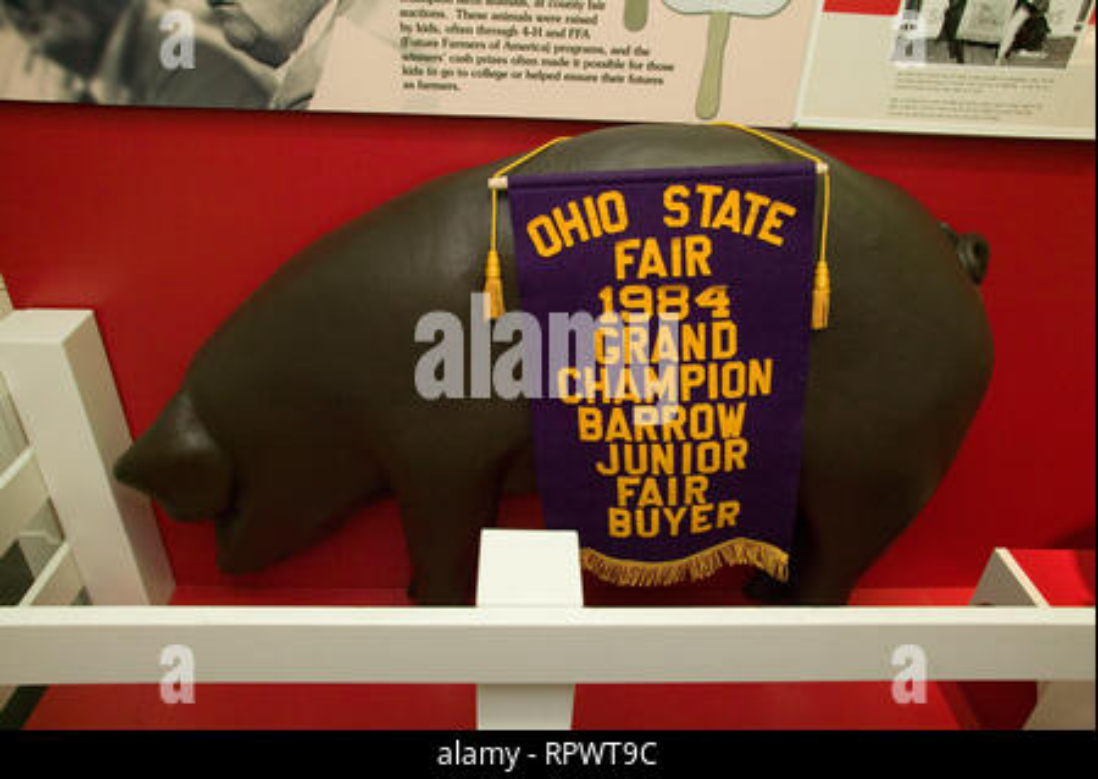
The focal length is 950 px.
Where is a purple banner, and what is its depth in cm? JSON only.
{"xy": [669, 360], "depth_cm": 124.7}
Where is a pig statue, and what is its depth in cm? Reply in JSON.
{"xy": [452, 462], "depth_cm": 130.9}
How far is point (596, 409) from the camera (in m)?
1.273
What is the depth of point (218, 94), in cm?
136.8
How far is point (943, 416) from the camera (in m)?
1.307
